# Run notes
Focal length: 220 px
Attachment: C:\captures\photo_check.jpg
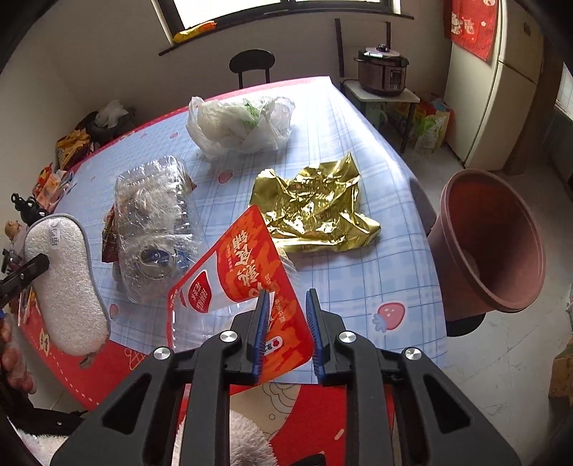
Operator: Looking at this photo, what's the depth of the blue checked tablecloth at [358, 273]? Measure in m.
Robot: 0.202 m
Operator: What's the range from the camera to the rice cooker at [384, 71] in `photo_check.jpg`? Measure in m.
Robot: 0.786 m
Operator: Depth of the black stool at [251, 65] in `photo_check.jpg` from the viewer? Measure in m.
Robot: 0.794 m
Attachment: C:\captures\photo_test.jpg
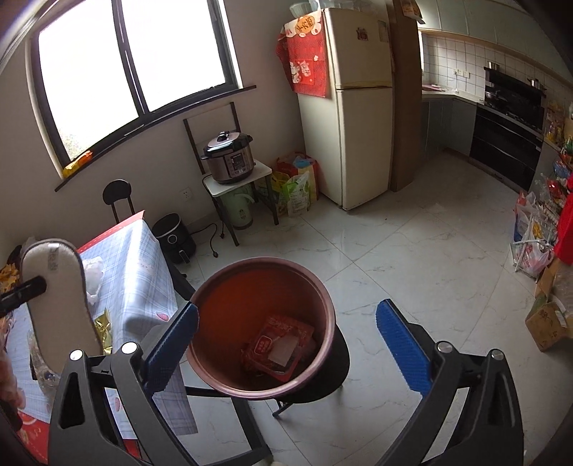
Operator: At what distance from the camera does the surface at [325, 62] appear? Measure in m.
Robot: 0.910 m
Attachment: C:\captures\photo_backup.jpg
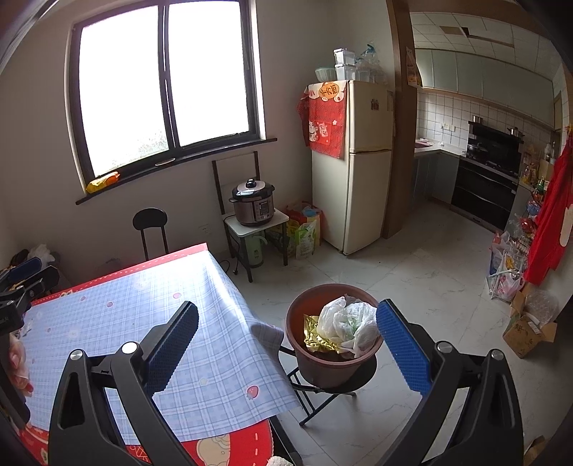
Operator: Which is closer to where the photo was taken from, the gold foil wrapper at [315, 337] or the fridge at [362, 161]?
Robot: The gold foil wrapper
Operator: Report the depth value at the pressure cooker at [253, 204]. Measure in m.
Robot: 1.373 m
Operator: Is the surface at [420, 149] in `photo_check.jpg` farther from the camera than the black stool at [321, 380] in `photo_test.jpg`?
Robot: Yes
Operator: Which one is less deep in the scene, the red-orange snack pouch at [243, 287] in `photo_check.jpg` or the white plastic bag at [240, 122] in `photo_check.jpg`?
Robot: The red-orange snack pouch
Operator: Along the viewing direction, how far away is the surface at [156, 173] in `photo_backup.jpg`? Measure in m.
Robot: 1.266 m
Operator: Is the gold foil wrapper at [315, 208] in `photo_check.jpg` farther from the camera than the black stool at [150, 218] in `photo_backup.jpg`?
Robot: No
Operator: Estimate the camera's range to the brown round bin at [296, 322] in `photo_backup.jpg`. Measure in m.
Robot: 0.561 m
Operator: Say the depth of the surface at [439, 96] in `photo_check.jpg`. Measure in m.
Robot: 1.129 m
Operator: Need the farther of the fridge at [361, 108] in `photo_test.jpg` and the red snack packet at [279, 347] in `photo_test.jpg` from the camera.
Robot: The fridge
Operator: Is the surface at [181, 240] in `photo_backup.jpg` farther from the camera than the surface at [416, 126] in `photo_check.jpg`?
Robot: Yes
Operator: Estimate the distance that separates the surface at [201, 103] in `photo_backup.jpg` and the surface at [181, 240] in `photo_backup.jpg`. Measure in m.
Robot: 1.082 m
